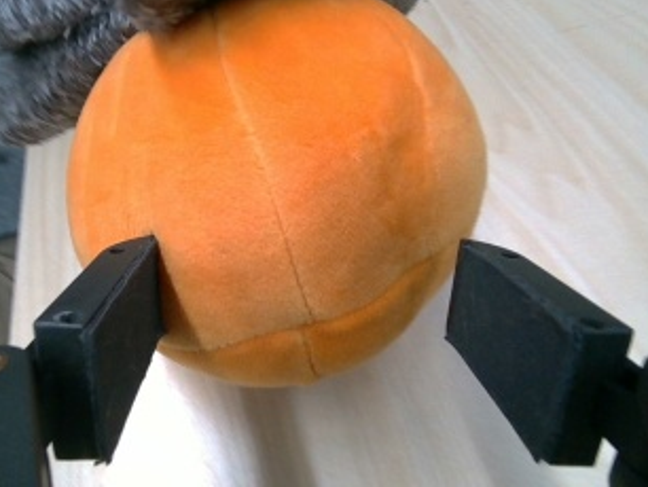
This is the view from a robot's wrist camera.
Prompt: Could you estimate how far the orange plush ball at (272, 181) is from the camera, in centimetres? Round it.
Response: The camera is 10 centimetres from the orange plush ball at (272, 181).

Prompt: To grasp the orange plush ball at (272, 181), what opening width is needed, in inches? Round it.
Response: 4 inches

